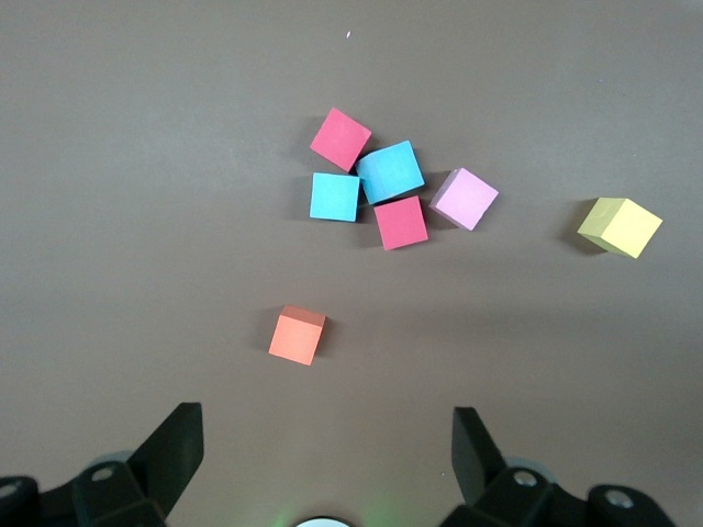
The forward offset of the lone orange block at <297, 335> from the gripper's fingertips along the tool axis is 0.427 meters.
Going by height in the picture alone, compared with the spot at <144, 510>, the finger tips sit higher.
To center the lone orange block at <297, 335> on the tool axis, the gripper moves 0.071 meters left and 0.069 meters down.
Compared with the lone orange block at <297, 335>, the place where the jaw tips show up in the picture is lower.
